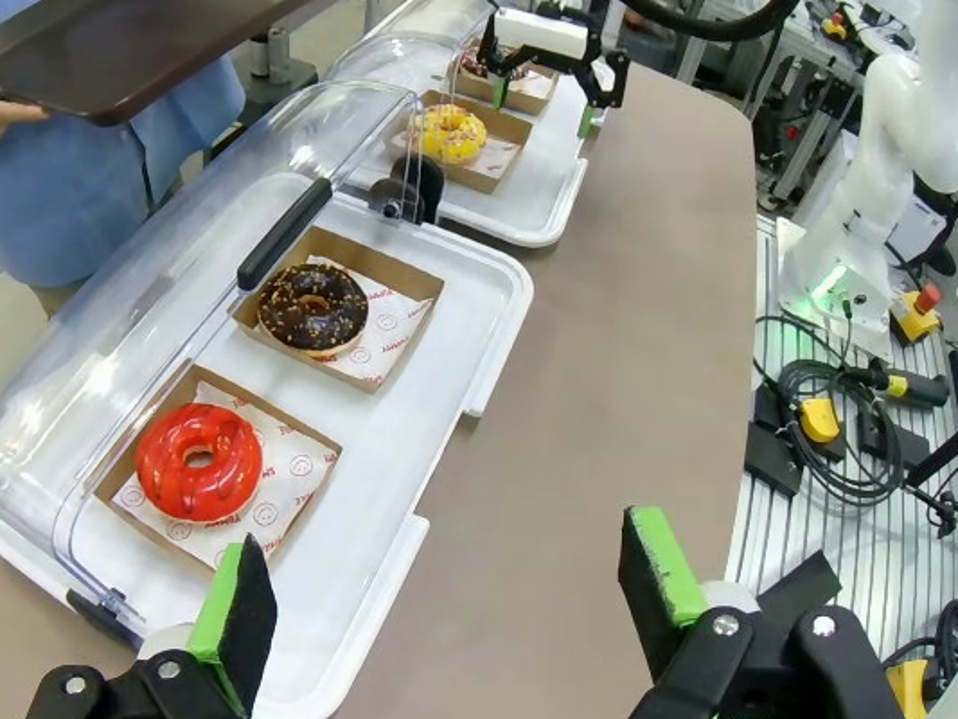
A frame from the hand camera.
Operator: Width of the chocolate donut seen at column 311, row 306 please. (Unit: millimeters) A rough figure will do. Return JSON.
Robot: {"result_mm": 90}
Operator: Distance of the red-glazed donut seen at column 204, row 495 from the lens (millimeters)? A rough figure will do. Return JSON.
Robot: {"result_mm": 425}
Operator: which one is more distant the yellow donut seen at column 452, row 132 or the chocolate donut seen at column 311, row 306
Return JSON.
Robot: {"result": "yellow donut"}
